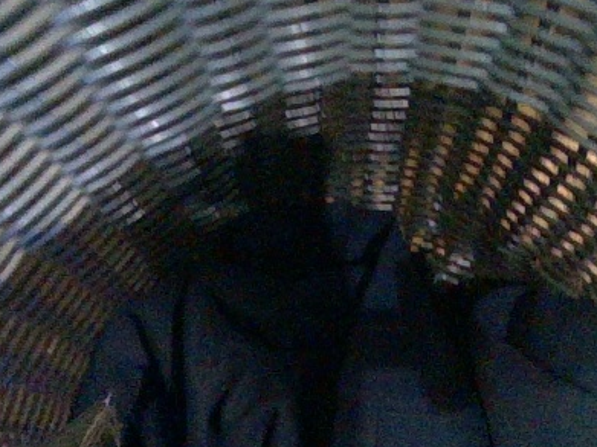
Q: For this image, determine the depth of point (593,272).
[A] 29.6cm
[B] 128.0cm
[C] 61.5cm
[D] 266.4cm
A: A
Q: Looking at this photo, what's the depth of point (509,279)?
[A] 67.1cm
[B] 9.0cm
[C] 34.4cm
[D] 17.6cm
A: C
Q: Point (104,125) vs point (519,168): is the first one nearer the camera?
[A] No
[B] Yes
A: B
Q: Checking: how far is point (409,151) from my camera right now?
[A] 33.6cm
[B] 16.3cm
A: A
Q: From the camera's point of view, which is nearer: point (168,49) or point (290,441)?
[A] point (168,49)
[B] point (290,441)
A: A
